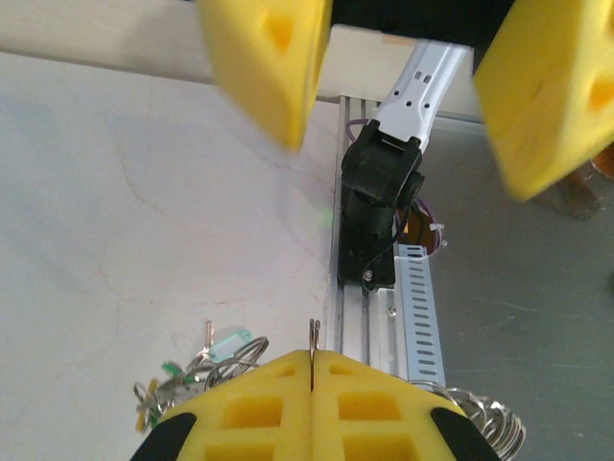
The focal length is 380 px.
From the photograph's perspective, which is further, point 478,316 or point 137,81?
point 137,81

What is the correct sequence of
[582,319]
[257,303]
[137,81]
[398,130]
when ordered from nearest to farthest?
[398,130]
[257,303]
[582,319]
[137,81]

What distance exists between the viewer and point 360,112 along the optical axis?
68.4 cm

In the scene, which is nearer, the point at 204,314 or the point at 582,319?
the point at 204,314

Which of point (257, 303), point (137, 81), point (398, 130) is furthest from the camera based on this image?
point (137, 81)

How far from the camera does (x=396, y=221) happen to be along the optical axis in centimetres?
52.1

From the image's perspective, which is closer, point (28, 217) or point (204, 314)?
point (204, 314)

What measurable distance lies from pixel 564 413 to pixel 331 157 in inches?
17.14

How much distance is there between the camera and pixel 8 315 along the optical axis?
385 mm

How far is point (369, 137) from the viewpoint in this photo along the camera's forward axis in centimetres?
39.7

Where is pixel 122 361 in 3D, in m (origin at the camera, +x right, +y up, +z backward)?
(-0.183, -0.130, -0.369)

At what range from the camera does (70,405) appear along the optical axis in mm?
339

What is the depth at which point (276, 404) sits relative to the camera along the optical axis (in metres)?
0.072

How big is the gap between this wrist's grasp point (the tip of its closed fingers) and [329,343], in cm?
32.4

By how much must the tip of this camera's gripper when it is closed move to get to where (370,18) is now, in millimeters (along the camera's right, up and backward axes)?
(19, 103, -28)

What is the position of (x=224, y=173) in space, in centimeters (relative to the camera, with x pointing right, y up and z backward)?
(-12.1, 8.2, -54.8)

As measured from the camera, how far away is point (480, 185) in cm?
59.5

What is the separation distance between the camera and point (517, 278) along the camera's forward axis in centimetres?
48.9

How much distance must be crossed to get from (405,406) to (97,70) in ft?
2.614

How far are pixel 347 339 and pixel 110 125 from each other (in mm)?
486

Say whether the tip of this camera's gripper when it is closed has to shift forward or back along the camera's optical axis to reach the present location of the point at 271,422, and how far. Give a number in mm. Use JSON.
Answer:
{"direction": "back", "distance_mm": 23}

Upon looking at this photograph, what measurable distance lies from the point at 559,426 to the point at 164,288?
0.439 metres

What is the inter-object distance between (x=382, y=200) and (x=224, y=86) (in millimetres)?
347

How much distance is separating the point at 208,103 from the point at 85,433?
20.20 inches

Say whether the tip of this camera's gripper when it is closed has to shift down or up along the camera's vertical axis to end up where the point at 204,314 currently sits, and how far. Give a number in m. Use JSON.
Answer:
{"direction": "down", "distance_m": 0.057}

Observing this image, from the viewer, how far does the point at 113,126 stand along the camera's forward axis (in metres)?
0.587

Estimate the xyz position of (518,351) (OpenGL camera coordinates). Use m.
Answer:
(0.239, -0.137, -0.424)
